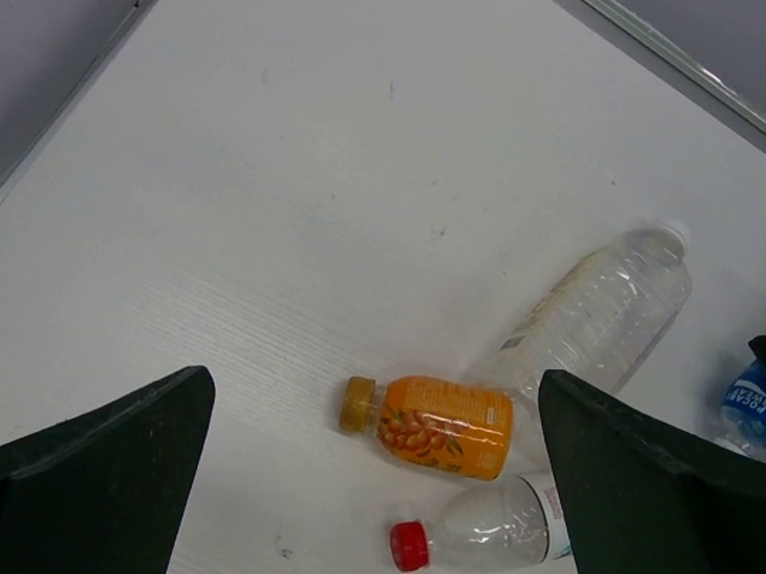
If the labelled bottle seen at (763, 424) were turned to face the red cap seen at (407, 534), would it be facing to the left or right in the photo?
Left
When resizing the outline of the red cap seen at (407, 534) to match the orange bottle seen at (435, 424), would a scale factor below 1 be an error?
Yes
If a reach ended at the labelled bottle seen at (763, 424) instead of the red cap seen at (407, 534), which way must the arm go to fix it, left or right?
Left
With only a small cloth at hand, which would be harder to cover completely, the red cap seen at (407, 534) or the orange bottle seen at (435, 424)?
The orange bottle
